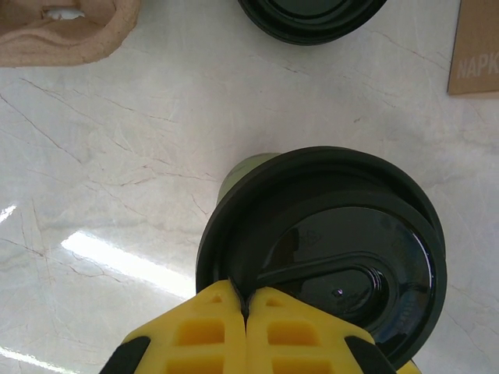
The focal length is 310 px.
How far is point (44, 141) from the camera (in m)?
0.181
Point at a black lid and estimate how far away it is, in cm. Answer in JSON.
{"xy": [326, 225], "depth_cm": 8.8}
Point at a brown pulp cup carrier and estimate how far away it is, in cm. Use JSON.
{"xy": [35, 39], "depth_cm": 13.2}
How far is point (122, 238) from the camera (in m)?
0.202
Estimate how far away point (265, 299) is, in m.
0.081
